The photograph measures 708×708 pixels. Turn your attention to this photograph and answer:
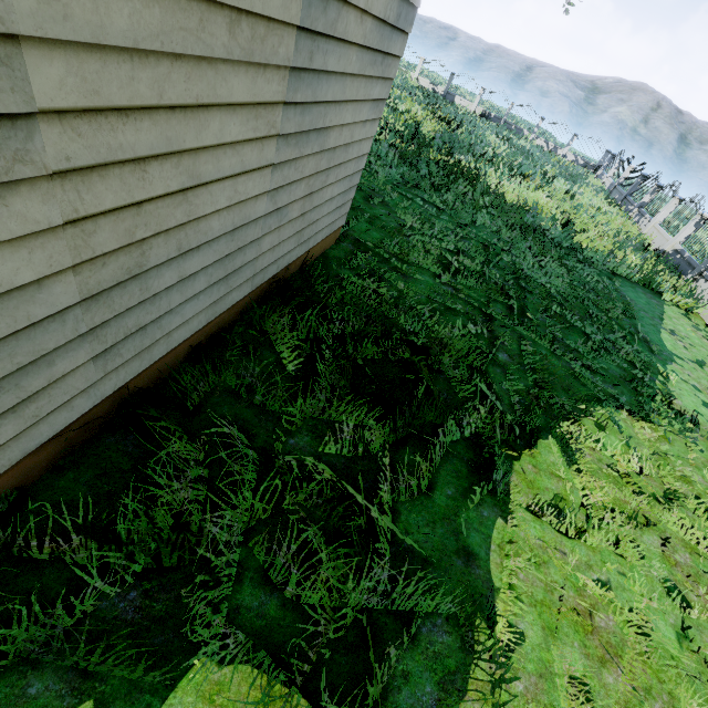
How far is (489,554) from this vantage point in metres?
3.41

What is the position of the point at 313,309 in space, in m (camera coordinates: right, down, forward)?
(-0.58, -0.64, 5.09)

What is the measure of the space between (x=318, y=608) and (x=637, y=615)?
3291 mm

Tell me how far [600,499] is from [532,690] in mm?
2311

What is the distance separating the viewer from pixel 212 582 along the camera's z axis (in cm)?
239

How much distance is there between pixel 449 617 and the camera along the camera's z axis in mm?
2906

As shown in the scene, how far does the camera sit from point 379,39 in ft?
13.1

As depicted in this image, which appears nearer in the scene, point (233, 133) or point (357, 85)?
point (233, 133)

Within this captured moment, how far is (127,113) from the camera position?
181 cm

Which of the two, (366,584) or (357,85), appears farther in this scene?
(357,85)

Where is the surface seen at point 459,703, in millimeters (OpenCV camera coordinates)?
(759, 2507, 2543)

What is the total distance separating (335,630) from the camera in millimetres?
2588

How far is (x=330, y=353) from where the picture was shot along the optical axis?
4551 mm

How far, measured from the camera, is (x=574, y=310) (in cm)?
832

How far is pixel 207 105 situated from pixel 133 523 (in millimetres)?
2824

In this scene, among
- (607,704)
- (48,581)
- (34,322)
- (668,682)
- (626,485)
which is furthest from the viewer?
(626,485)

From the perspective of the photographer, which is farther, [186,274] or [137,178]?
[186,274]

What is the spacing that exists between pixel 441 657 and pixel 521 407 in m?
3.31

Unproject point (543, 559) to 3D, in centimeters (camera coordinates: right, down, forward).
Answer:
(192, 207, 358)

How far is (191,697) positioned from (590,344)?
8179mm

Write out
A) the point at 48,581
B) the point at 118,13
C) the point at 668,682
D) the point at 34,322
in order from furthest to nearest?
the point at 668,682 → the point at 48,581 → the point at 34,322 → the point at 118,13

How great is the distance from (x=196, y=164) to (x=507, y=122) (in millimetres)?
39205

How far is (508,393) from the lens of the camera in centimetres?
530
